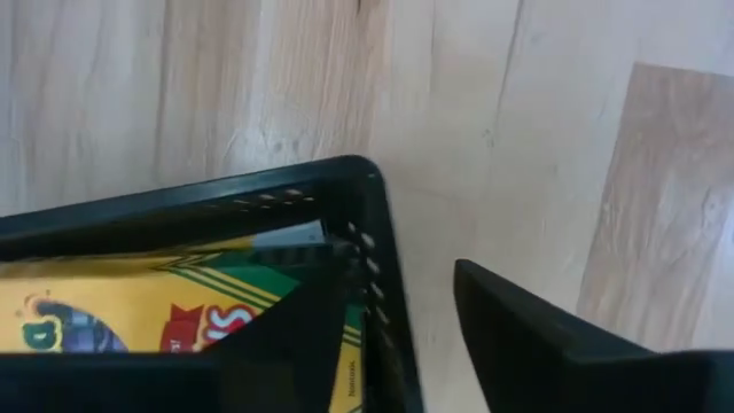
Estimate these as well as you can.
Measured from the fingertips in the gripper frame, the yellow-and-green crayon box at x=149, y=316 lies 0.07 m left, 0.01 m down and 0.01 m back.
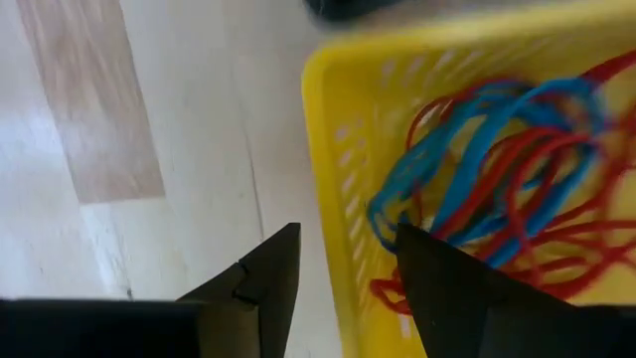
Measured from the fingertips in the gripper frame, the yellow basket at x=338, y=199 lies 0.01 m left, 0.02 m up and 0.02 m back.
